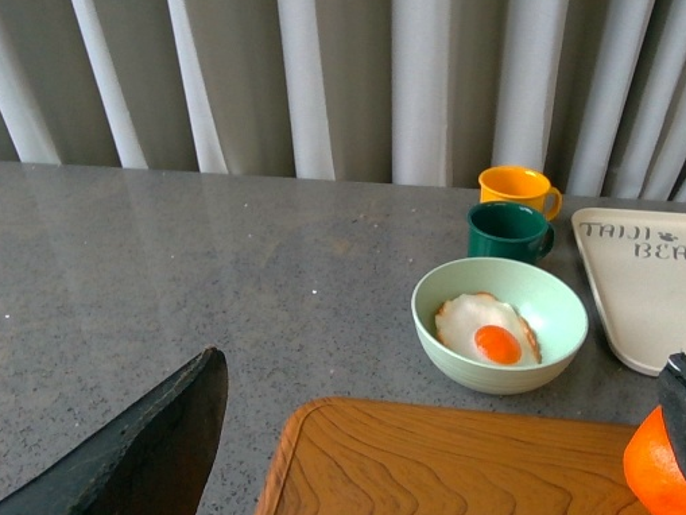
In gripper-forward terms, how far away is the wooden board located at (x=378, y=483) from the tips?
a. 9.5 centimeters b. 13.5 centimeters c. 19.1 centimeters
Answer: b.
State whether the wooden board located at (x=378, y=483) appears left or right of the gripper.
a. right b. left
Answer: b.
